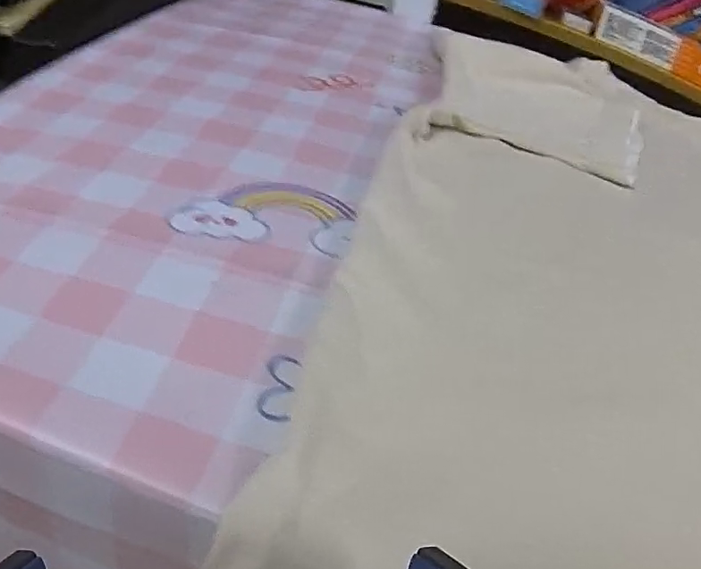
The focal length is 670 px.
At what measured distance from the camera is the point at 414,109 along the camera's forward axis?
0.392 meters

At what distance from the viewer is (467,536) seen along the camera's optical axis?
0.599 ft

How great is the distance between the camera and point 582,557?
0.186 m

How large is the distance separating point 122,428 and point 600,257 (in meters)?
0.252

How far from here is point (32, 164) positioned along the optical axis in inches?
11.41

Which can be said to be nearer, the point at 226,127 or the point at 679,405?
the point at 679,405

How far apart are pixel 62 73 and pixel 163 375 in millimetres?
272

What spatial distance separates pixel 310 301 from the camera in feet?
0.816

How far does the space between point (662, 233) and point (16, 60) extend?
1.450 feet

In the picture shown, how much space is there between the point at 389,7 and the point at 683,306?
478mm

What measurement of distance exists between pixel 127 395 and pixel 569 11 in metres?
0.635

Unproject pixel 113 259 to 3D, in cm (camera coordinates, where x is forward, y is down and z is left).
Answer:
(24.5, -1.1, 9.0)

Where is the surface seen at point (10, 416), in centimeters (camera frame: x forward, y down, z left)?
(17.7, 3.8, 10.0)

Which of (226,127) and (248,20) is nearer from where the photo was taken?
(226,127)

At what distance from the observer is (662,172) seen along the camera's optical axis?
1.528 ft

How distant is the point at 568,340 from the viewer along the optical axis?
0.879 ft

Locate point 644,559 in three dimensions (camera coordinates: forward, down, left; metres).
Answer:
(0.190, 0.084, -0.100)

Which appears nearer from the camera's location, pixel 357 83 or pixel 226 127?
pixel 226 127

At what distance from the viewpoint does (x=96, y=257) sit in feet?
0.800

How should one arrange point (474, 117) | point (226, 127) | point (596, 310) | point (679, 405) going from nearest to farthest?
1. point (679, 405)
2. point (596, 310)
3. point (226, 127)
4. point (474, 117)

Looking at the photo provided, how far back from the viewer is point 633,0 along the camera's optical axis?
645 mm

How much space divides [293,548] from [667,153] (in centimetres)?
47.7

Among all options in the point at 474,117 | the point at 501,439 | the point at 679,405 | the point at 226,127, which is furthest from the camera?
the point at 474,117
